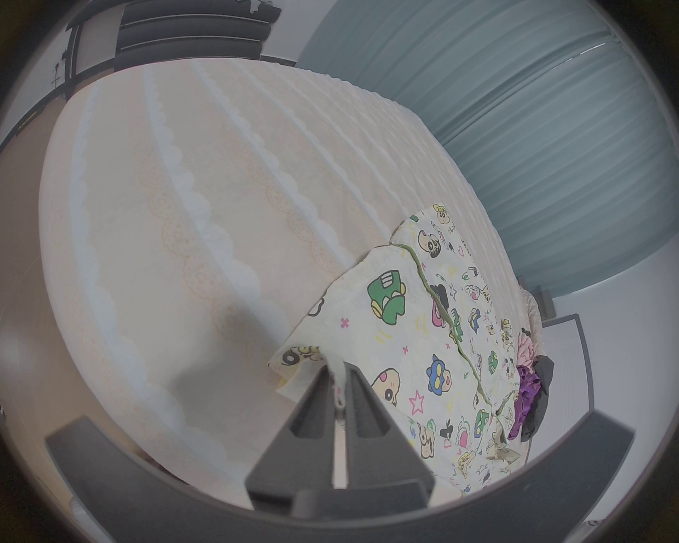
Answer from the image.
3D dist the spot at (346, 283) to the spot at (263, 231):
7.1 centimeters
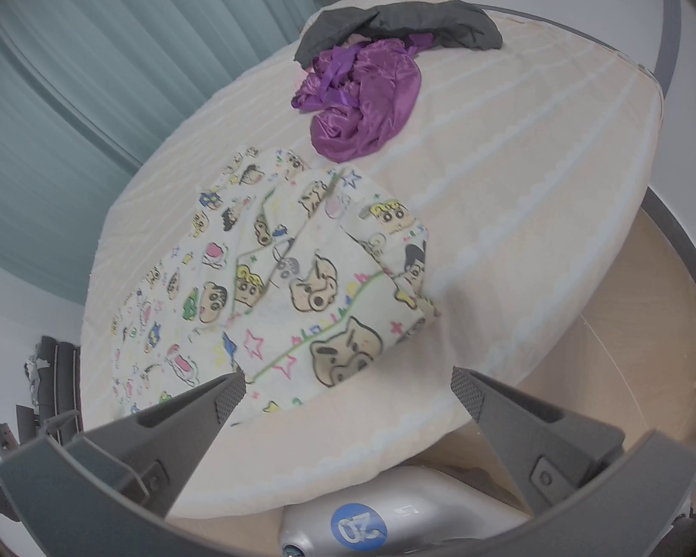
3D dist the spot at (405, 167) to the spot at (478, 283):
15.0 centimeters
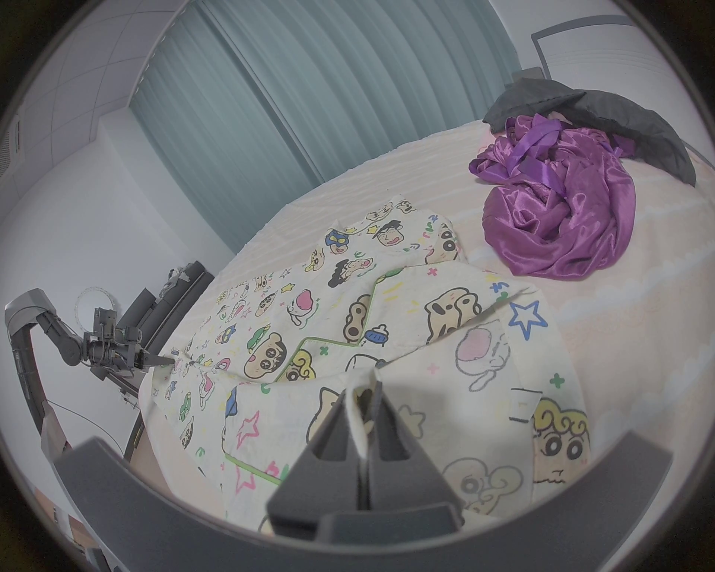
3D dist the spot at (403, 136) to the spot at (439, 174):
109.7 centimeters
